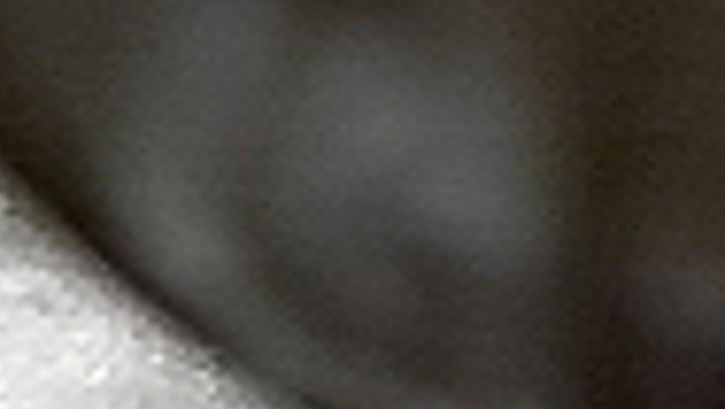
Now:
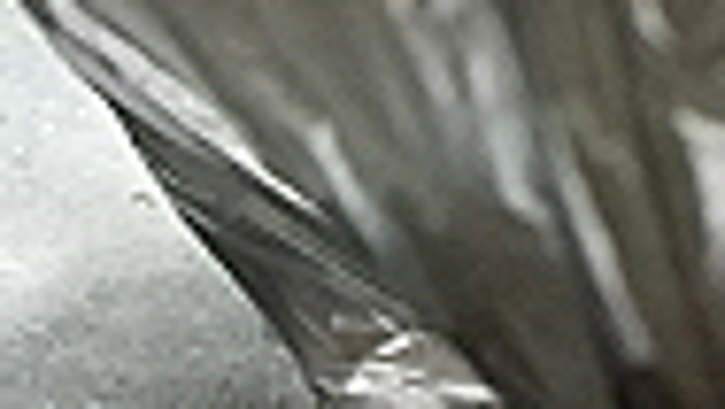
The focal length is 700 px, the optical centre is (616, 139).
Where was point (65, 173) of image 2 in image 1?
out of view
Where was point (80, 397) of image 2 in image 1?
out of view
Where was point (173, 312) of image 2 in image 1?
out of view
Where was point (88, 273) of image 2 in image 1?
out of view
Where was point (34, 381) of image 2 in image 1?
out of view
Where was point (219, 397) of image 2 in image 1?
out of view
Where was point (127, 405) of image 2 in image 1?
out of view
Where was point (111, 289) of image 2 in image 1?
out of view
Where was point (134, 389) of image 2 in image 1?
out of view
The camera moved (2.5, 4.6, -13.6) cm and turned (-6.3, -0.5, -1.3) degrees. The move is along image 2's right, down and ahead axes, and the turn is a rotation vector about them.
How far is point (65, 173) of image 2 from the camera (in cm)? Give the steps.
Same point in image 1: out of view, so can't triangulate
Depth ≈ 23.5 cm
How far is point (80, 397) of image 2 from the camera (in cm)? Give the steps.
Same point in image 1: out of view, so can't triangulate
Depth ≈ 25.6 cm
